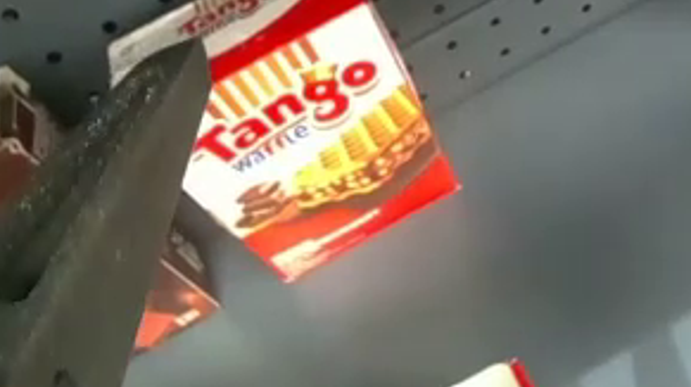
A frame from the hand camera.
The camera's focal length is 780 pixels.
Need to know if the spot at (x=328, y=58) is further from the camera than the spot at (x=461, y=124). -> no
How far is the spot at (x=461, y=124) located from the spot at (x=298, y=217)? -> 105 millimetres
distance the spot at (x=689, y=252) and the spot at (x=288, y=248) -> 181 millimetres
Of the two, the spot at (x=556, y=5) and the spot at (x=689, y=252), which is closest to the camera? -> the spot at (x=689, y=252)
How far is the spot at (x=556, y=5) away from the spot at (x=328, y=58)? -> 151 millimetres
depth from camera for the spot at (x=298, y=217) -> 360 millimetres
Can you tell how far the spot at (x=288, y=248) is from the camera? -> 375 millimetres
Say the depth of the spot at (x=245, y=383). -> 377 millimetres
